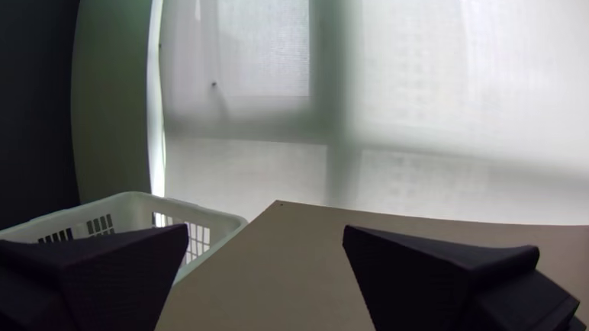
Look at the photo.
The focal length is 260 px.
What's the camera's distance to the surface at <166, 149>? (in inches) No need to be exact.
28
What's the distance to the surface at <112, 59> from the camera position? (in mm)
701
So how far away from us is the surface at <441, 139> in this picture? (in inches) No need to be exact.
22
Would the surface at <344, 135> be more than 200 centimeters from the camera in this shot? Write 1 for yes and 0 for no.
0
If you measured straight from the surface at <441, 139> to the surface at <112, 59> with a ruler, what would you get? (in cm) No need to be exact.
104
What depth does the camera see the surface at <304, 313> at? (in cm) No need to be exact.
26
